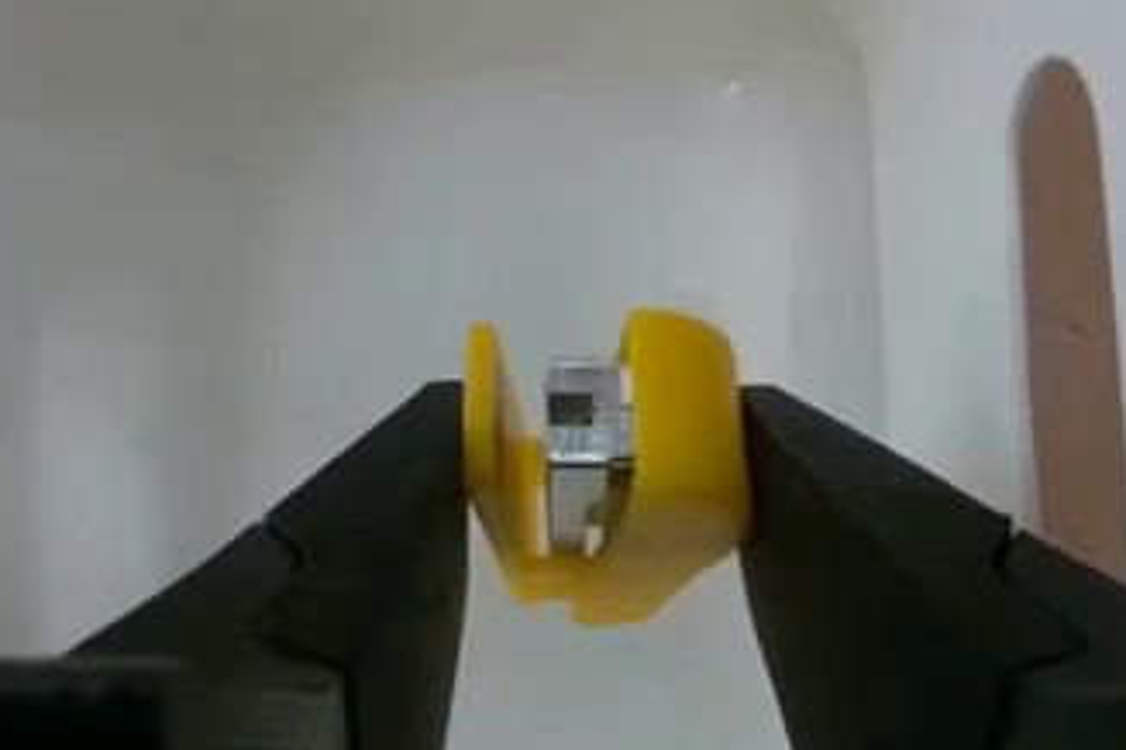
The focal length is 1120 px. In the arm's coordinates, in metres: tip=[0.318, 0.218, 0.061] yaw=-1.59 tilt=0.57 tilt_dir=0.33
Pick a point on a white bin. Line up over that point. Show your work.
White bin: at (270, 252)
Spot straight below the gripper: (621, 455)
Offset right in the picture ≈ -0.056 m
Offset up in the picture ≈ 0.030 m
Picture right, in the arm's axes = (cos(yaw), sin(yaw)) = (cos(-1.59), sin(-1.59)) = (-0.019, -1.000)
Picture up, in the arm's axes = (-sin(yaw), cos(yaw)) = (1.000, -0.019)
Move = offset right × picture right + offset up × picture up = -0.056 × (-0.019, -1.000) + 0.030 × (1.000, -0.019) = (0.031, 0.055) m
Target = tip + move = (0.318, 0.218) + (0.031, 0.055) = (0.349, 0.273) m
Length of the move = √(0.031² + 0.055²) = 0.063 m
Already lined up (within 0.02 m)? 0.063 ≥ 0.02, so no
